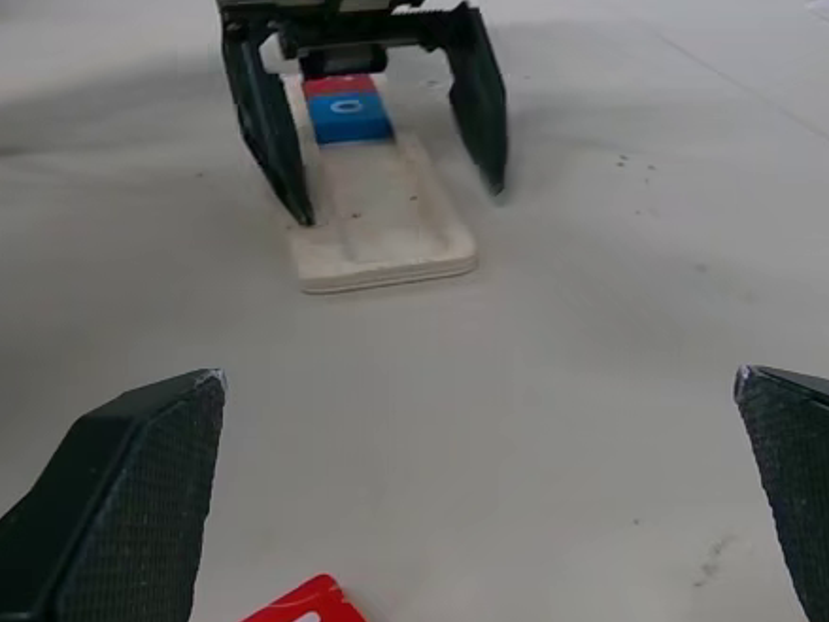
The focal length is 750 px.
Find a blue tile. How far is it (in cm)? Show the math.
Location: (350, 121)
Endpoints: (311, 121), (385, 114)
Span in pixels = sqrt((385 - 311)**2 + (121 - 114)**2) = 74 px
True span ~ 3.2 cm
Distance from the camera = focal length * true span / span in pixels = 750 * 3.2 / 74 = 32.4 cm
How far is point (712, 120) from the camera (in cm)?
33.1
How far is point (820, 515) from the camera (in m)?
0.08
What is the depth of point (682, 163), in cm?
29.9
